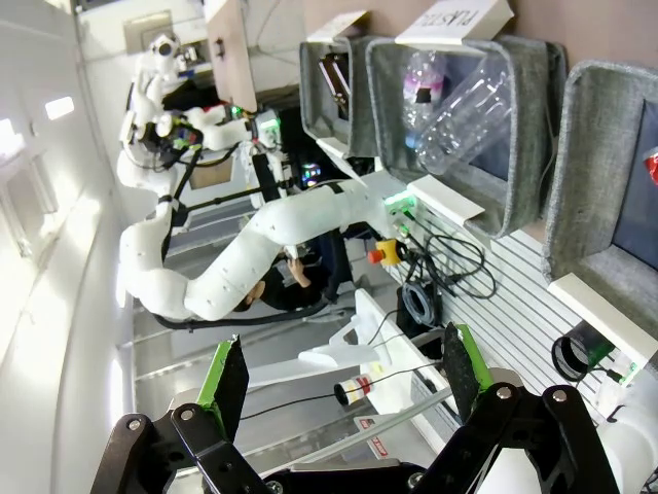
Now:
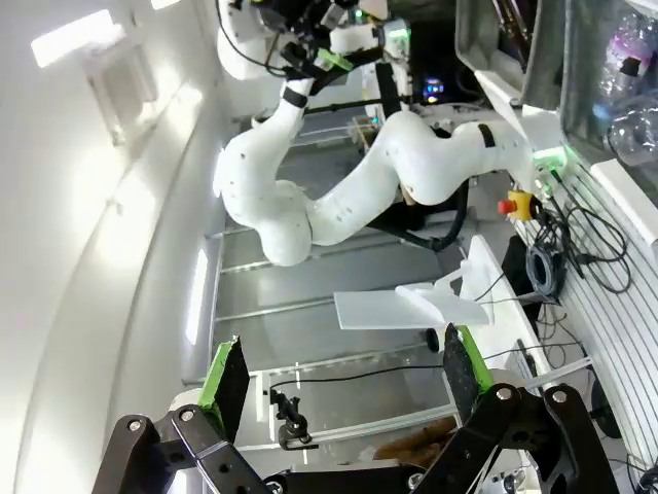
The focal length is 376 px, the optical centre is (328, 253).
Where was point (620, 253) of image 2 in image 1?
[480, 262]
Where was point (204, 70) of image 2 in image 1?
[98, 180]
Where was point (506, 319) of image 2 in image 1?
[399, 355]
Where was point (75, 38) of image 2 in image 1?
out of view
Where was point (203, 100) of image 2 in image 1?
[100, 210]
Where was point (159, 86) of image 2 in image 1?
[59, 198]
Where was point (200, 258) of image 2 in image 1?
[115, 367]
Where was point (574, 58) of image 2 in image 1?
[380, 105]
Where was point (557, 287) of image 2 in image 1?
[437, 314]
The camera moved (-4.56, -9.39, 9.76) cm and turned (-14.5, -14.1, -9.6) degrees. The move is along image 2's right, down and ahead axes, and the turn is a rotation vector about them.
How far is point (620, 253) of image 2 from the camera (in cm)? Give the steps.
In image 1: (480, 262)
Lens distortion: too large to triangulate
Depth by eye ~ 57.6 cm
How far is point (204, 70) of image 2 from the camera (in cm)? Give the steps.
In image 1: (98, 180)
Lens distortion: too large to triangulate
Depth by eye ~ 380.4 cm
